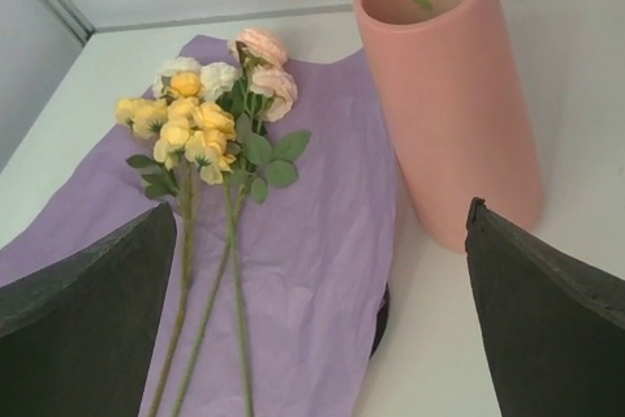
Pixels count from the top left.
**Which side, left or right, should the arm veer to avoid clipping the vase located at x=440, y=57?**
Left

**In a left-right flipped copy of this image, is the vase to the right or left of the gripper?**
Left

